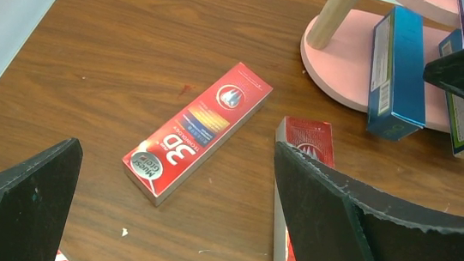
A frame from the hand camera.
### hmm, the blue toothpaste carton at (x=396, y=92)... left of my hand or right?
I'd say right.

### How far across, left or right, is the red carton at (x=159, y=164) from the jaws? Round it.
I'd say 3 centimetres left.

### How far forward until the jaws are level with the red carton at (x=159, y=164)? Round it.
10 centimetres forward.

